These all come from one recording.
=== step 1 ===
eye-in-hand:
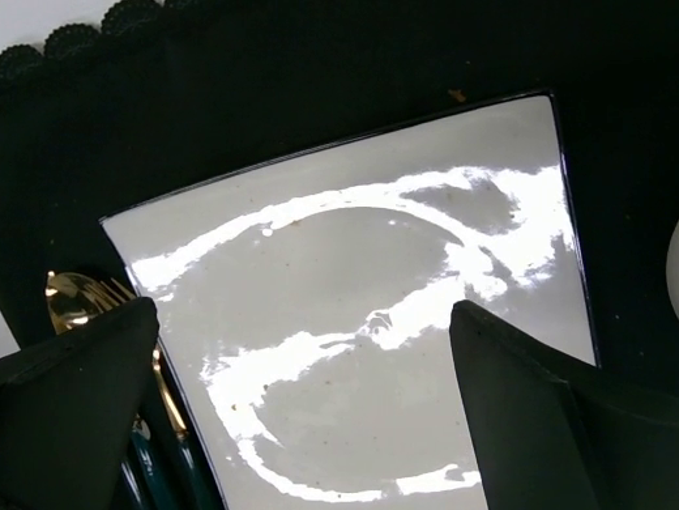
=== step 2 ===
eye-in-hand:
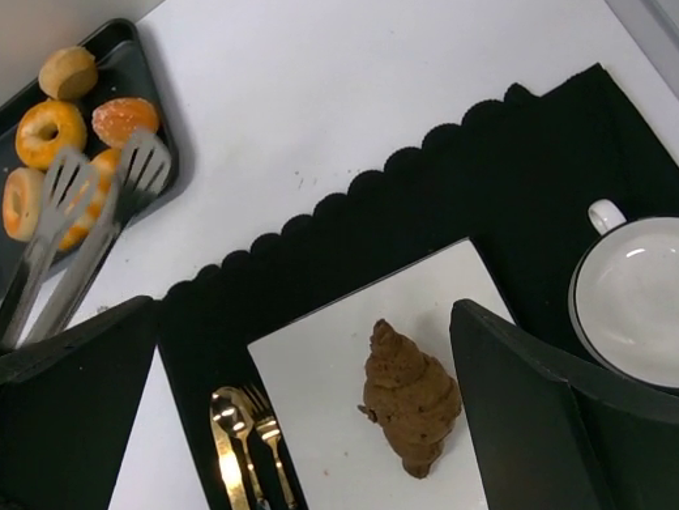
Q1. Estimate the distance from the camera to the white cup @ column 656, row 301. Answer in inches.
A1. 13.9

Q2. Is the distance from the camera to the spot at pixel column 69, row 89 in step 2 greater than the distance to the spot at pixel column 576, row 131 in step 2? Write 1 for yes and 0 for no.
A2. 1

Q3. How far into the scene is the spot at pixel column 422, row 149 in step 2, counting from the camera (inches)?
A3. 17.5

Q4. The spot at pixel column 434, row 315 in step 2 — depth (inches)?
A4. 16.0

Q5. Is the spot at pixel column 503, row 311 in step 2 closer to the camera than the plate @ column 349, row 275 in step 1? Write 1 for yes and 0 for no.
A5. 0

